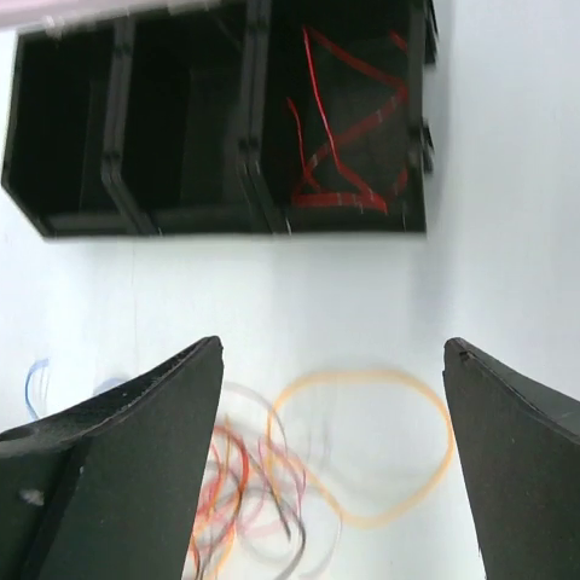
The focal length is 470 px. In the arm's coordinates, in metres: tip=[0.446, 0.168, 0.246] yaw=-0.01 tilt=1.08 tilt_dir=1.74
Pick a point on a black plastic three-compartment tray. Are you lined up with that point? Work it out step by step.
Black plastic three-compartment tray: pixel (158, 123)
Where the gripper would land if lowered vertically: (428, 360)
Gap right in the picture ≈ -0.213 m
Gap up in the picture ≈ 0.203 m
Picture right, in the arm's axes = (cos(yaw), sin(yaw)) = (cos(-0.01), sin(-0.01)) = (1.000, -0.010)
Picture up, in the arm's axes = (-sin(yaw), cos(yaw)) = (0.010, 1.000)
Move = gap right × picture right + gap up × picture up = -0.213 × (1.000, -0.010) + 0.203 × (0.010, 1.000) = (-0.211, 0.205) m
Target = tip + move = (0.446, 0.168) + (-0.211, 0.205) = (0.235, 0.373) m
Length of the move = √((-0.211)² + 0.205²) = 0.294 m
Lined up (within 0.02 m)? 0.294 ≥ 0.02, so no
